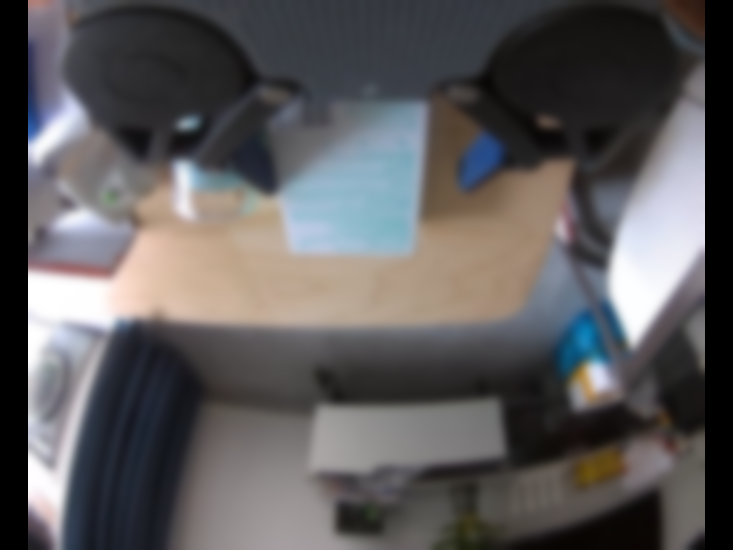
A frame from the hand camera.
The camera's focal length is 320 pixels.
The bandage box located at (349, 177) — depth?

Approx. 14.0 centimetres.

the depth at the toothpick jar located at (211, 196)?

Approx. 13.3 centimetres.

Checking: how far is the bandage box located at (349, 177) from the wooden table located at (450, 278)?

Approx. 12.4 centimetres.

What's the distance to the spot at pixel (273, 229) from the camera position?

Approx. 20.4 centimetres.

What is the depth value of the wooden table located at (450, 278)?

Approx. 22.8 centimetres.

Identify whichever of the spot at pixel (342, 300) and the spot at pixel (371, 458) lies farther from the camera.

The spot at pixel (371, 458).

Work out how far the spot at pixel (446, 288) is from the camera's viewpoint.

Approx. 23.6 centimetres.

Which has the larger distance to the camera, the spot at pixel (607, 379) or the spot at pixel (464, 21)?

The spot at pixel (607, 379).

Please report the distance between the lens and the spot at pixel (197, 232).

Approx. 20.7 centimetres.

